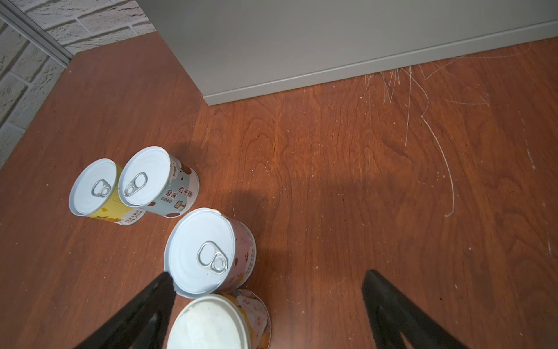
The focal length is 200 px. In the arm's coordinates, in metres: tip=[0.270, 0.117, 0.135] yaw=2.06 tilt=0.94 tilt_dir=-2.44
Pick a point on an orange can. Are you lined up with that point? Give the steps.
Orange can: at (211, 323)
Spot straight below the gripper: (299, 274)
Error right in the image: about -0.057 m
Error up in the image: about -0.029 m
Image right, in the arm's axes = (cos(yaw), sin(yaw)) = (cos(2.06), sin(2.06)) = (-0.470, 0.883)
Image up, in the arm's axes = (-sin(yaw), cos(yaw)) = (-0.883, -0.470)
Move = error right * image right + error up * image up = -0.057 * (-0.470, 0.883) + (-0.029) * (-0.883, -0.470) = (0.052, -0.037) m
New position = tip + move = (0.270, 0.117) + (0.052, -0.037) = (0.322, 0.080) m
Length of the move = sqrt(0.052^2 + (-0.037)^2) = 0.064 m
Lined up (within 0.02 m)? 0.064 >= 0.02, so no
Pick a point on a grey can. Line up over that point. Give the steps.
Grey can: at (151, 178)
Spot straight below the gripper: (299, 274)
Error right in the image: about -0.162 m
Error up in the image: about 0.099 m
Image right, in the arm's axes = (cos(yaw), sin(yaw)) = (cos(2.06), sin(2.06)) = (-0.470, 0.883)
Image up, in the arm's axes = (-sin(yaw), cos(yaw)) = (-0.883, -0.470)
Move = error right * image right + error up * image up = -0.162 * (-0.470, 0.883) + 0.099 * (-0.883, -0.470) = (-0.011, -0.190) m
New position = tip + move = (0.270, 0.117) + (-0.011, -0.190) = (0.259, -0.073) m
Length of the move = sqrt((-0.011)^2 + (-0.190)^2) = 0.190 m
Lined up to begin with (within 0.02 m)? 0.190 >= 0.02, so no
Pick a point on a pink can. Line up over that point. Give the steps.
Pink can: at (202, 251)
Spot straight below the gripper: (299, 274)
Error right in the image: about -0.081 m
Error up in the image: about 0.020 m
Image right, in the arm's axes = (cos(yaw), sin(yaw)) = (cos(2.06), sin(2.06)) = (-0.470, 0.883)
Image up, in the arm's axes = (-sin(yaw), cos(yaw)) = (-0.883, -0.470)
Move = error right * image right + error up * image up = -0.081 * (-0.470, 0.883) + 0.020 * (-0.883, -0.470) = (0.020, -0.081) m
New position = tip + move = (0.270, 0.117) + (0.020, -0.081) = (0.290, 0.036) m
Length of the move = sqrt(0.020^2 + (-0.081)^2) = 0.083 m
Lined up to begin with (within 0.02 m)? 0.083 >= 0.02, so no
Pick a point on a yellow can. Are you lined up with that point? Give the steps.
Yellow can: at (94, 187)
Spot straight below the gripper: (299, 274)
Error right in the image: about -0.254 m
Error up in the image: about 0.098 m
Image right, in the arm's axes = (cos(yaw), sin(yaw)) = (cos(2.06), sin(2.06)) = (-0.470, 0.883)
Image up, in the arm's axes = (-sin(yaw), cos(yaw)) = (-0.883, -0.470)
Move = error right * image right + error up * image up = -0.254 * (-0.470, 0.883) + 0.098 * (-0.883, -0.470) = (0.033, -0.270) m
New position = tip + move = (0.270, 0.117) + (0.033, -0.270) = (0.303, -0.153) m
Length of the move = sqrt(0.033^2 + (-0.270)^2) = 0.272 m
Lined up (within 0.02 m)? 0.272 >= 0.02, so no
